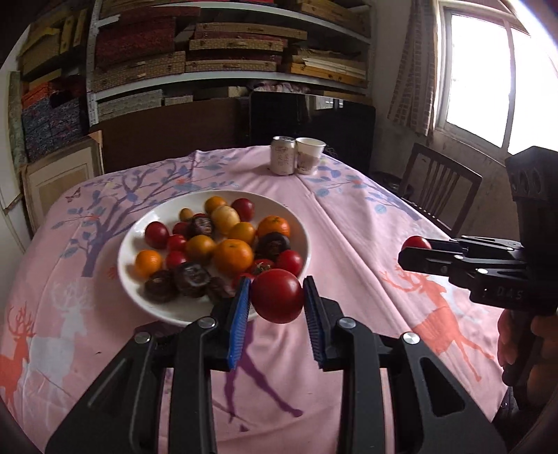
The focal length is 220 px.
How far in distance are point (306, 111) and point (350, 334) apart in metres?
1.332

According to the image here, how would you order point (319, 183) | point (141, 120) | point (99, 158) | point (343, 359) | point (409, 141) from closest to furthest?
point (343, 359) → point (319, 183) → point (99, 158) → point (141, 120) → point (409, 141)

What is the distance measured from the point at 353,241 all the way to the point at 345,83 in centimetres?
140.3

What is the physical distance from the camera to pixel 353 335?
69mm

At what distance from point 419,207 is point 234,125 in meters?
1.064

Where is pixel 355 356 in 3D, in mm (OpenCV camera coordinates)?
(27, 42, 59)

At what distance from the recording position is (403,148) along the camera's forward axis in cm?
126.8

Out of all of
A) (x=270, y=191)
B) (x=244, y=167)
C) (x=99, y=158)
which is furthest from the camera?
(x=99, y=158)

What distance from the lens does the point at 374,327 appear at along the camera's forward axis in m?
0.211

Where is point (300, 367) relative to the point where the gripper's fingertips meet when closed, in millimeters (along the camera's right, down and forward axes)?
(24, 98, 47)

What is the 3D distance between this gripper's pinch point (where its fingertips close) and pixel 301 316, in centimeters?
11.6

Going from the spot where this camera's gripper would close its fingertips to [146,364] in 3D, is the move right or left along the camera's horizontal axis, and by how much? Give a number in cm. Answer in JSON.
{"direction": "left", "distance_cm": 4.3}

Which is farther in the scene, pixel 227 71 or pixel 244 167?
pixel 227 71

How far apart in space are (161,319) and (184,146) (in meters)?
1.118

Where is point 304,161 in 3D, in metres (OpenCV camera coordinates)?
(0.072, -0.172, 0.516)

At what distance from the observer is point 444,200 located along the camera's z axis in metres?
0.700

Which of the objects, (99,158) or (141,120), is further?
(141,120)

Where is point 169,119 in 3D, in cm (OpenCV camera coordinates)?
(-57.9, -59.7, 95.1)

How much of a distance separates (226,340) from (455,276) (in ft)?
0.478

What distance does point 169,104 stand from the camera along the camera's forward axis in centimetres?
94.1

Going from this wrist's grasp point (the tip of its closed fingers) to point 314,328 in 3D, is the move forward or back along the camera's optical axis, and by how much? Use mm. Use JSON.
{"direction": "back", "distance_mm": 46}

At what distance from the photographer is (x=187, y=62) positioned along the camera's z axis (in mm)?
812

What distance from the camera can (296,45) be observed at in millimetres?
1103

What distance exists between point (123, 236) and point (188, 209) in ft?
0.426

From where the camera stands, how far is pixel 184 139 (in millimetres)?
1037

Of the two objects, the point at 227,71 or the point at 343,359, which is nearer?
the point at 343,359

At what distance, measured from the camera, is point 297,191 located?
459 mm
